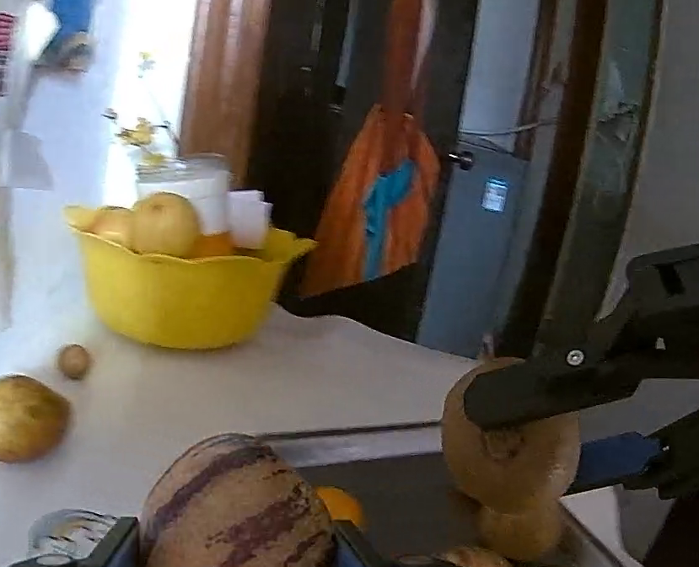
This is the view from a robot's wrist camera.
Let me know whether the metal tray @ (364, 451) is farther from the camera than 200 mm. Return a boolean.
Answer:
true
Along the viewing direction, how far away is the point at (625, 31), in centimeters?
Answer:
About 209.5 cm from the camera.
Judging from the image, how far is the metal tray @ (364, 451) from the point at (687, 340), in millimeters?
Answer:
Close to 289 mm.
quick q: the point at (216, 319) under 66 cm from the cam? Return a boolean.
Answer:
true
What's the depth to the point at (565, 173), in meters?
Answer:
The point at (565, 173) sits about 2.367 m away.
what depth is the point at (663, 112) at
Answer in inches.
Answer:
58.0 in, roughly.
